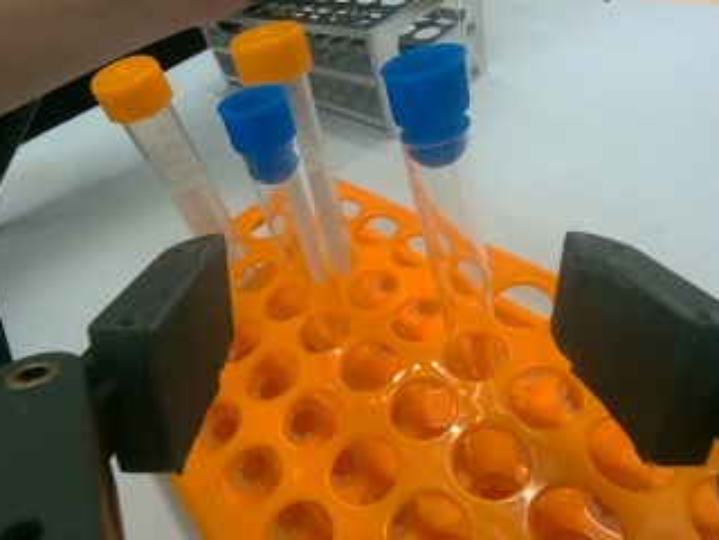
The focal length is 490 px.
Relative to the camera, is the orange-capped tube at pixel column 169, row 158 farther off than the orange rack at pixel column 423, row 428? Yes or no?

Yes.

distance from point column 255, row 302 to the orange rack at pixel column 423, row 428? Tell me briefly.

About 7.7 centimeters, straight-line.

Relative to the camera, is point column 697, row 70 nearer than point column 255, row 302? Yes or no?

No.

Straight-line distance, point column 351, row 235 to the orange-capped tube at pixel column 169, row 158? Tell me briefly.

About 7.2 centimeters, straight-line.

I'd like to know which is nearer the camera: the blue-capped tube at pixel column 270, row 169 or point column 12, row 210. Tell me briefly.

The blue-capped tube at pixel column 270, row 169 sits closer.

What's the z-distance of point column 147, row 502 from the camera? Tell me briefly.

Estimated at 18.8 centimeters.

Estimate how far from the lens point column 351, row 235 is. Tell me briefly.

Maybe 19.3 centimeters.

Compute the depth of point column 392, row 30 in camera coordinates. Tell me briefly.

Approximately 29.1 centimeters.

